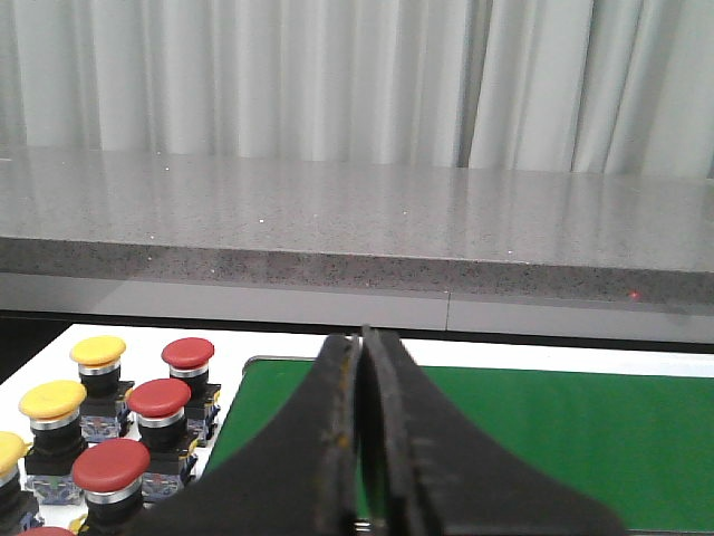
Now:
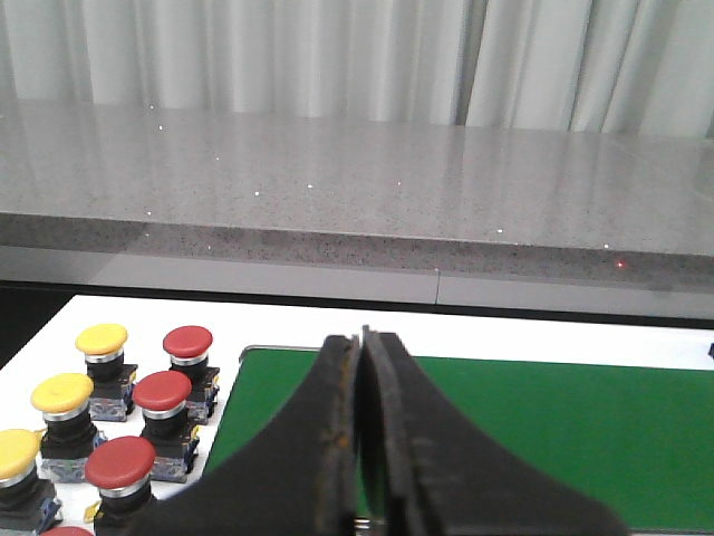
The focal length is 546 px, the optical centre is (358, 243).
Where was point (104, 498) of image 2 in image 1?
[91, 506]
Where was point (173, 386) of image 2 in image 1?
[171, 392]
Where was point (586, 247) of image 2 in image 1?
[600, 266]
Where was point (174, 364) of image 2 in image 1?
[173, 376]
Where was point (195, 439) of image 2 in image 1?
[193, 456]
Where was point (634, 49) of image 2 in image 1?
[631, 92]
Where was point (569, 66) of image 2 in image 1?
[568, 109]
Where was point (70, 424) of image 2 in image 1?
[59, 435]
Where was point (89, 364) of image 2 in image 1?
[84, 377]
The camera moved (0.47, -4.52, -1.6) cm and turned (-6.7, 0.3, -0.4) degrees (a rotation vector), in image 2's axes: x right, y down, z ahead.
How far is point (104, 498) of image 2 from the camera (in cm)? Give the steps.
In image 1: (91, 506)
Lens distortion: small
Without the rotation = (91, 506) rotated by (6.7, -0.3, 0.4) degrees = (99, 430)
Shift in y = 430 - 498 = -68 px
Pixels from centre = 430 - 243 = 187 px
Depth = (focal length * move down - pixels from centre * move ahead) / shift = (546 * (-4.52) - 187 * (-1.6)) / (-68) = (-2467.92 - (-299.2)) / (-68) = -2168.72 / (-68) = 31.9 cm
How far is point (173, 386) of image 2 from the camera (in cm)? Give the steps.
In image 1: (171, 392)
Lens distortion: small
Without the rotation = (171, 392) rotated by (6.7, -0.3, 0.4) degrees = (172, 324)
Shift in y = 324 - 386 = -62 px
Pixels from centre = 324 - 243 = 81 px
Depth = (focal length * move down - pixels from centre * move ahead) / shift = (546 * (-4.52) - 81 * (-1.6)) / (-62) = (-2467.92 - (-129.6)) / (-62) = -2338.32 / (-62) = 37.7 cm
